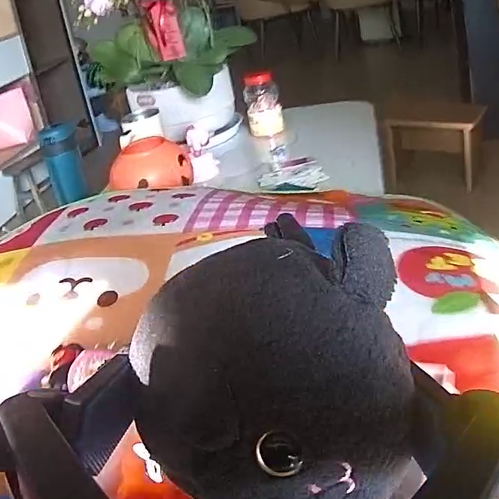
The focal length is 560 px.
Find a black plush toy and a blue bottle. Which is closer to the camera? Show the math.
Black plush toy: pixel (271, 361), depth ≈ 10.6 cm
Blue bottle: pixel (57, 140), depth ≈ 86.8 cm
Comparison: 10.6 < 86.8
Closer to the camera: black plush toy
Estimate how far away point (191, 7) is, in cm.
121.6
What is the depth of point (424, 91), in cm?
276.5
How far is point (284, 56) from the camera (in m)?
4.13
